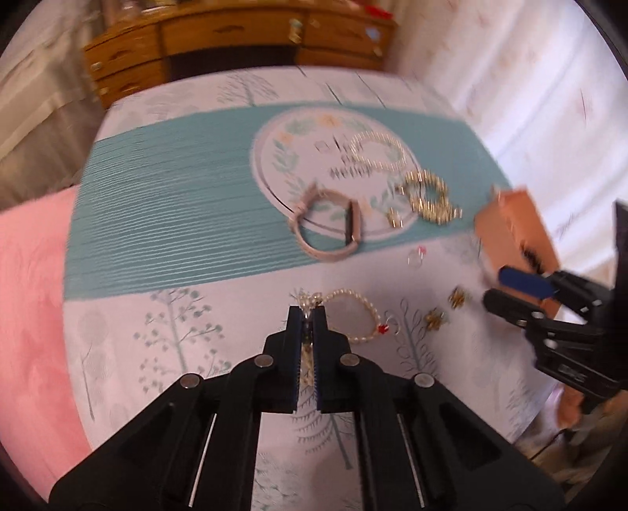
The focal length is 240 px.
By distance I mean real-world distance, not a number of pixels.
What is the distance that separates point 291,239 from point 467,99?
0.64 metres

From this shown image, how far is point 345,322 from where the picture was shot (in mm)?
186

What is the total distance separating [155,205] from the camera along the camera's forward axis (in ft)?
0.66

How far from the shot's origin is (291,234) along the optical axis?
0.692 feet

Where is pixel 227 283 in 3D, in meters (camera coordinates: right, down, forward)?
(-0.064, 0.029, 0.185)

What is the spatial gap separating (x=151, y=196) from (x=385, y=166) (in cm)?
26.3

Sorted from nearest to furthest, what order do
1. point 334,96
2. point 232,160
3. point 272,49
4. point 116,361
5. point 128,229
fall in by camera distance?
point 116,361, point 128,229, point 232,160, point 334,96, point 272,49

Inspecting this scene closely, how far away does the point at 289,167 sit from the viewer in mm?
242

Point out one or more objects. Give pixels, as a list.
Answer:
- small white pearl bracelet [355, 317]

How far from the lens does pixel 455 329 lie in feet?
0.64

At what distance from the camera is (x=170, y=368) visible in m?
0.15

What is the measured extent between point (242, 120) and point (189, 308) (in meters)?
0.23

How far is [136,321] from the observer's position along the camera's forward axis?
0.16m

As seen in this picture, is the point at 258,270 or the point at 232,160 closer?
the point at 258,270

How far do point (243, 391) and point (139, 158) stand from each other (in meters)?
0.29

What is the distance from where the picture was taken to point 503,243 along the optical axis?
8.27 inches

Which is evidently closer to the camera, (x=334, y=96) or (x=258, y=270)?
(x=258, y=270)

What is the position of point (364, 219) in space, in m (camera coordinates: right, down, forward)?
(0.055, -0.027, 0.228)
